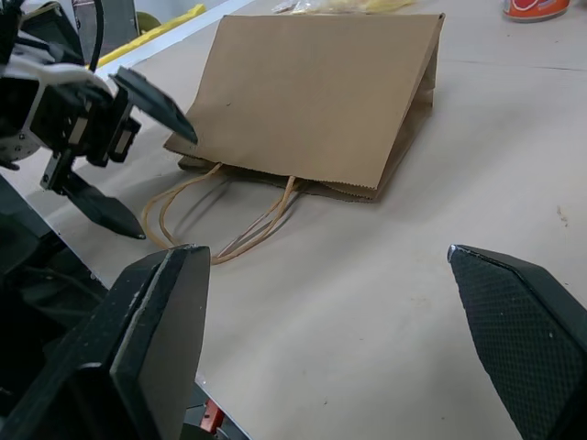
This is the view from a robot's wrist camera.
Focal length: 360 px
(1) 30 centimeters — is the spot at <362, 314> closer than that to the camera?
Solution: yes
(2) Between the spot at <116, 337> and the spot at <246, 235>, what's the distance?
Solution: 18.8 centimeters
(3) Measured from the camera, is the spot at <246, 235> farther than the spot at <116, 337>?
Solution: yes
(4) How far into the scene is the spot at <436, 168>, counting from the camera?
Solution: 24.1 centimeters
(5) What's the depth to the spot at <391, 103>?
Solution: 22.9 centimeters
